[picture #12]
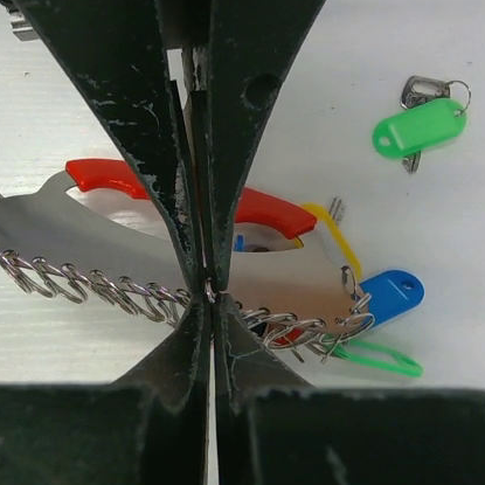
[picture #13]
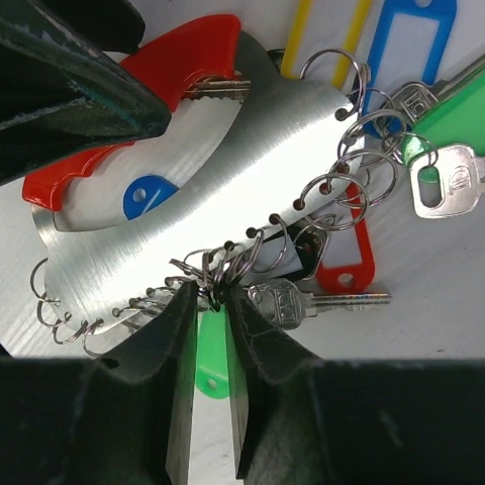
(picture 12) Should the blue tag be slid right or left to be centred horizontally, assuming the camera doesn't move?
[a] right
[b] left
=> [b]
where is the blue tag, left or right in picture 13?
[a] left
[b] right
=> [a]
